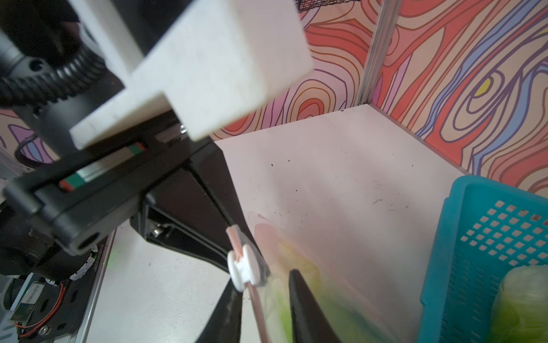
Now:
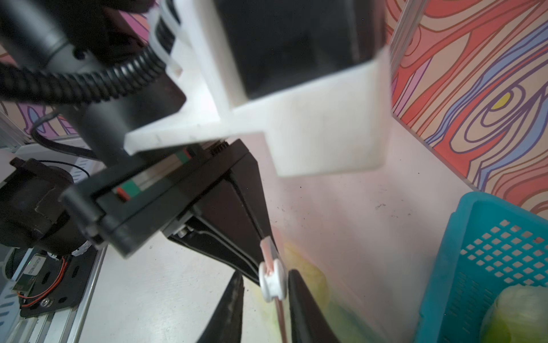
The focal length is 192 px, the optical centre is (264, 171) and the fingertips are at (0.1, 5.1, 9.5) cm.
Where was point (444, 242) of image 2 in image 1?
[439, 228]
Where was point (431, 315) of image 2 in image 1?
[433, 302]
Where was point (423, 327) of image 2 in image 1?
[425, 317]
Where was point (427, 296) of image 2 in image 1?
[426, 283]
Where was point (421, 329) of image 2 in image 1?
[424, 318]
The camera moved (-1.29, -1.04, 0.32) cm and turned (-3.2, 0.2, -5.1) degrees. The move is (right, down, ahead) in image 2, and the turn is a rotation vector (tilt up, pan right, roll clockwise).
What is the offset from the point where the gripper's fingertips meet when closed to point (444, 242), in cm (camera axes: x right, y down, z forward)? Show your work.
In image 1: (439, 228)
Lens distortion: small
Without the rotation = (439, 228) rotated by (3.2, -0.2, 5.1) degrees = (430, 231)
Parallax in x = 430 - 444 = -14 px
Pixels from centre = 430 - 264 = 166 px
Depth = (focal length * move right - pixels from centre * move ahead) / parallax = (192 * (-1.29) - 166 * 0.32) / (-14) = (-247.68 - 53.12) / (-14) = -300.8 / (-14) = 21.5 cm
Right of the camera ~ 20.3 cm
Down from the camera ~ 7.5 cm
From the fingertips = (right, down, depth) - fingertips = (20.3, 7.5, 21.5) - (0.1, 5.1, 9.5) = (20.2, 2.4, 12.0) cm
Would closing now pinch that exact spot? no
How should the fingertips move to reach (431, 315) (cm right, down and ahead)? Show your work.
In image 1: (433, 302)
Lens distortion: small
Without the rotation = (433, 302) rotated by (3.2, -0.2, 5.1) degrees = (414, 300)
Parallax in x = 414 - 431 = -17 px
Pixels from centre = 414 - 264 = 150 px
Depth = (focal length * move right - pixels from centre * move ahead) / parallax = (192 * (-1.29) - 150 * 0.32) / (-17) = (-247.68 - 48) / (-17) = -295.68 / (-17) = 17.4 cm
Right of the camera ~ 15.2 cm
Down from the camera ~ 12.2 cm
From the fingertips = (right, down, depth) - fingertips = (15.2, 12.2, 17.4) - (0.1, 5.1, 9.5) = (15.1, 7.1, 7.9) cm
Would closing now pinch that exact spot? no
